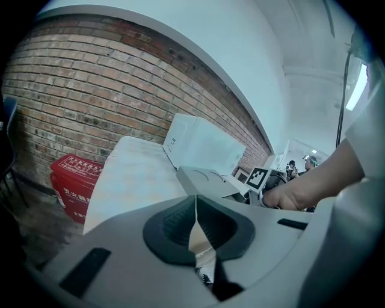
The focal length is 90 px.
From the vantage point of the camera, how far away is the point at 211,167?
0.488 metres

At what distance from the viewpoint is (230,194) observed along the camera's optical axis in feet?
1.054

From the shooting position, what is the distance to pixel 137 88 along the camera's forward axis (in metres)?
0.425

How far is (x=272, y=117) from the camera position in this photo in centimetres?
117.9

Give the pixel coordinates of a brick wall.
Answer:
(72, 78)

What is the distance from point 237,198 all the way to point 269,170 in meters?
0.264

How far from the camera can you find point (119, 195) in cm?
17.5

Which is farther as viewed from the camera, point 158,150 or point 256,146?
point 256,146

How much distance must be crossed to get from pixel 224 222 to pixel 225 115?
0.935m

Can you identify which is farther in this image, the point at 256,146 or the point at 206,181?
the point at 256,146

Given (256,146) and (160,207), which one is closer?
(160,207)

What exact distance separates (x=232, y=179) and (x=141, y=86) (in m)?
0.873

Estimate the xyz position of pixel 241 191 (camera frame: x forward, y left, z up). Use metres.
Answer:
(0.497, -0.296, -0.242)

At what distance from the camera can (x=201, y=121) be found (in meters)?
0.339

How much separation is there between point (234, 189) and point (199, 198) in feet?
1.138

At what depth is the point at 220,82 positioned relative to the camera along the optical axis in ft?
2.166

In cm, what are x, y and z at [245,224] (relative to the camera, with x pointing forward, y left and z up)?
(4.9, -3.6, -5.0)

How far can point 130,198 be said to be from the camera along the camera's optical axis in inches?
7.32
